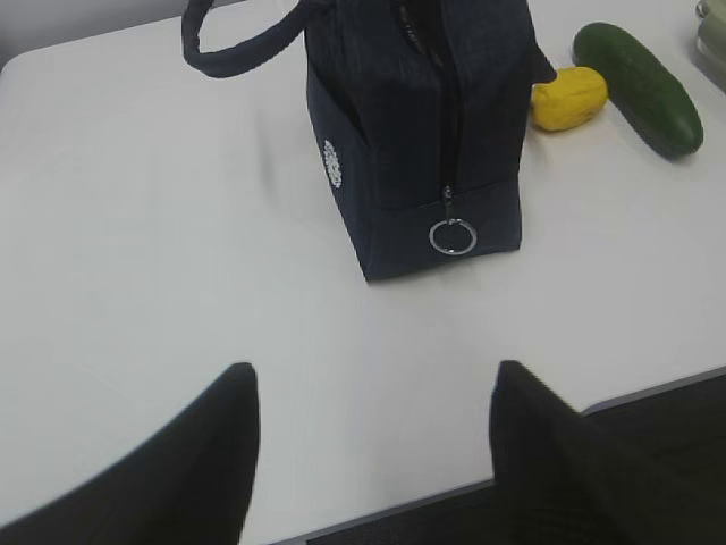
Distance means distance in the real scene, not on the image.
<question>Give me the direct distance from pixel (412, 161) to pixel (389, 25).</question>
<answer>7.9 cm.</answer>
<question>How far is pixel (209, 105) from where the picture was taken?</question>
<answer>56.7 cm.</answer>
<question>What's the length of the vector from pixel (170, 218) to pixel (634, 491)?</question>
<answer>46.1 cm.</answer>
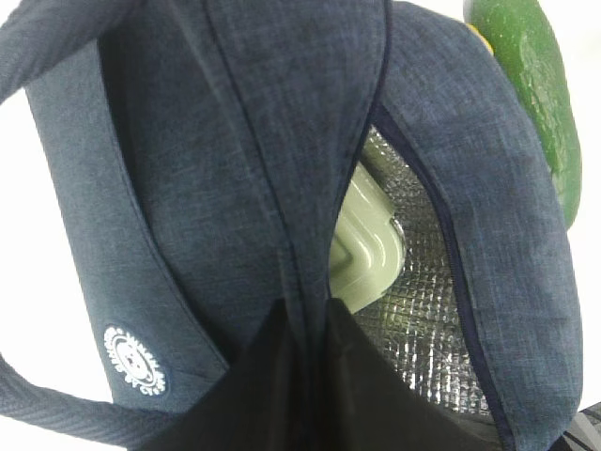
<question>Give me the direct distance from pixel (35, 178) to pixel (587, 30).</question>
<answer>38.9 cm.</answer>
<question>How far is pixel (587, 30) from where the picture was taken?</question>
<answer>32.9 cm.</answer>
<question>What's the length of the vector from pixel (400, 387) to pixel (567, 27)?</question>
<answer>34.0 cm.</answer>
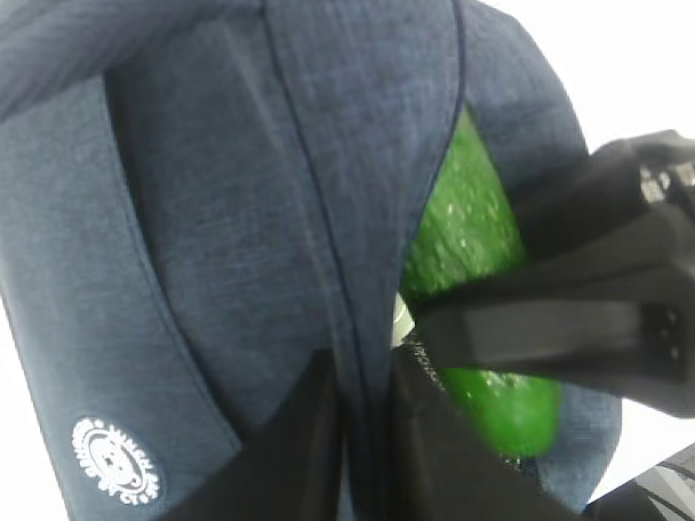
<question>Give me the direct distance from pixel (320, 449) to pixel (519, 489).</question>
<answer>2.8 cm.</answer>
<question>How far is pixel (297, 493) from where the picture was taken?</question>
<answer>6.9 cm.</answer>
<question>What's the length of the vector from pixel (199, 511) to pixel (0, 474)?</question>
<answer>30.9 cm.</answer>
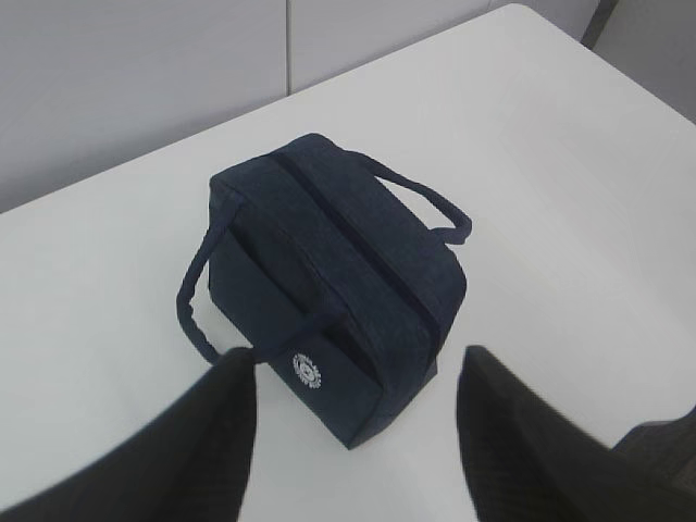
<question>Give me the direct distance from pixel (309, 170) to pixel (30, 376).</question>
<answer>32.3 cm.</answer>
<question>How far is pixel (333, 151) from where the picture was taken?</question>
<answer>45.2 cm.</answer>
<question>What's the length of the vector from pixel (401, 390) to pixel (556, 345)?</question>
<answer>23.2 cm.</answer>
